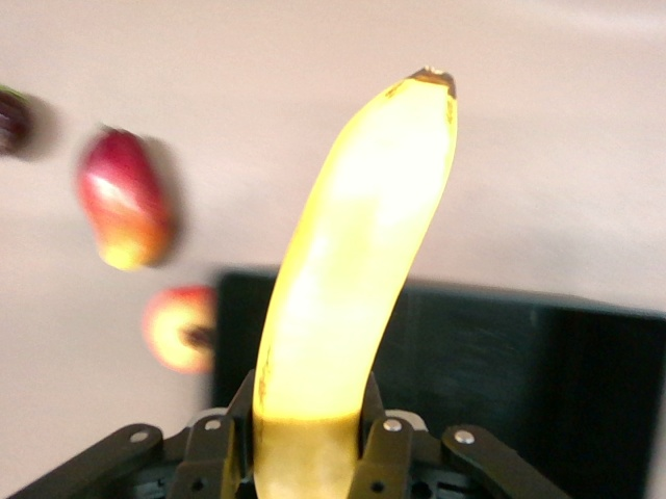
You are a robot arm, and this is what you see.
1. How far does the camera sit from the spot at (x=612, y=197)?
around 35 centimetres
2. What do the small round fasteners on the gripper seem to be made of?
Shiny metal
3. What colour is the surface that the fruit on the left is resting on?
It is a pale pinkish grey.
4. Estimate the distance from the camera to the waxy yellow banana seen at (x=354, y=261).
around 11 centimetres
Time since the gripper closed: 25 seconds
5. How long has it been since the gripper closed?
25 seconds
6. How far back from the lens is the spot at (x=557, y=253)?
around 36 centimetres
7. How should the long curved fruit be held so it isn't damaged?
Grip it gently around the middle, because squeezing too hard could bruise it.
